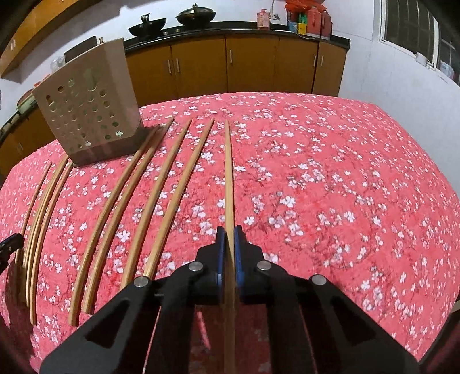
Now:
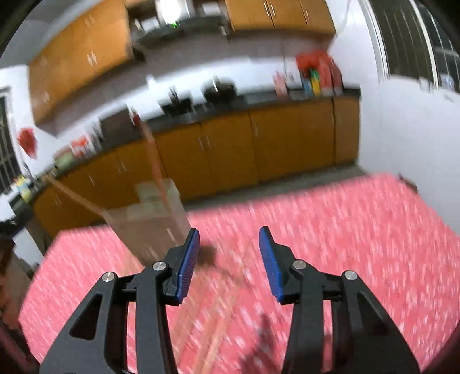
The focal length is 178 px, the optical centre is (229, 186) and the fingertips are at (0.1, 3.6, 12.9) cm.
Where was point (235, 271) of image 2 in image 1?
[189, 152]
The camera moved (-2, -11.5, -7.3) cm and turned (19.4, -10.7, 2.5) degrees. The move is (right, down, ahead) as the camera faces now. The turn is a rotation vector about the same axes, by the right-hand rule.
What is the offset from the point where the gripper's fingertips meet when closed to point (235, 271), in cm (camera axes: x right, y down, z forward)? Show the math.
Match in image 1: (189, 152)
Lens distortion: too large to triangulate
Estimated depth ≈ 28.2 cm
Right of the camera ≈ 1.1 cm
Down from the camera ≈ 14.5 cm
Offset = (right, down, depth) - fingertips = (1.1, 14.5, 28.2) - (0.1, 3.6, 12.9) = (1.0, 10.9, 15.3) cm
Between the fingers? no
